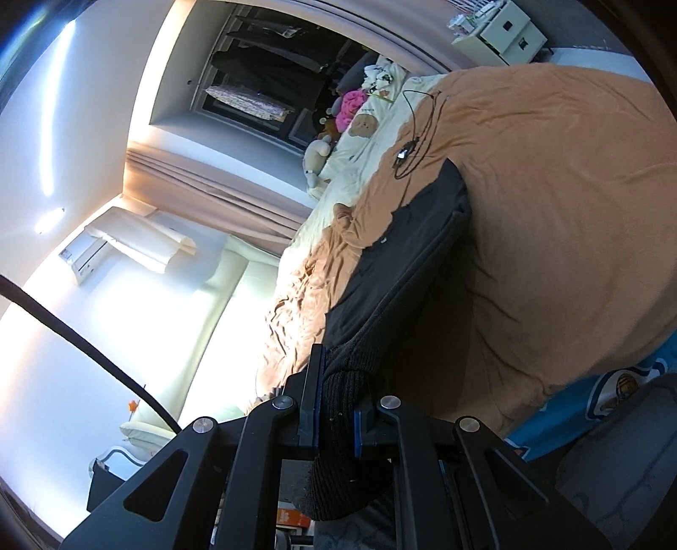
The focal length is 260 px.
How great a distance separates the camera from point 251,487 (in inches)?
1.79

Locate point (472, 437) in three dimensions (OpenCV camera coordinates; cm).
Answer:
(4.1, 4.5, 6.0)

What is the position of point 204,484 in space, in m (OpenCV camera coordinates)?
(-0.033, 0.051, 0.047)

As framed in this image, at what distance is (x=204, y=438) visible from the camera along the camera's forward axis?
0.060 meters

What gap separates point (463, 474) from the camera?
2.03 inches

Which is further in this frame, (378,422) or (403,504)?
(378,422)

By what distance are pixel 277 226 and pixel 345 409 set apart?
6.481 feet

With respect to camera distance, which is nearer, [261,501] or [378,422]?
[261,501]

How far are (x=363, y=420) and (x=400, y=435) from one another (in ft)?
0.047

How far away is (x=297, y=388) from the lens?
0.306 feet

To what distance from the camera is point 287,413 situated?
7.6 cm

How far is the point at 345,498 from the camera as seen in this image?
0.264ft

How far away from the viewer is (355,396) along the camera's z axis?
3.52 inches

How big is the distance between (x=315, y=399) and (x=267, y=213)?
78.01 inches

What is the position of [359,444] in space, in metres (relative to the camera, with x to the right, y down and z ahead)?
(0.008, 0.047, 0.067)

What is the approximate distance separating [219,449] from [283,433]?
0.021 m

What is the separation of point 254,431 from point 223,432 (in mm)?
13

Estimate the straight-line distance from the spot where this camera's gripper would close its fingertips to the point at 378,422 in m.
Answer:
0.055

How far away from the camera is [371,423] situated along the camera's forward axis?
75 millimetres

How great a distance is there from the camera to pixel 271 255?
214.0 cm

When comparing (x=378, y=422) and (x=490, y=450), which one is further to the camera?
(x=378, y=422)

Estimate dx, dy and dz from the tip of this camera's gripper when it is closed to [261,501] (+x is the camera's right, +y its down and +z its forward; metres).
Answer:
(-0.017, 0.012, -0.087)
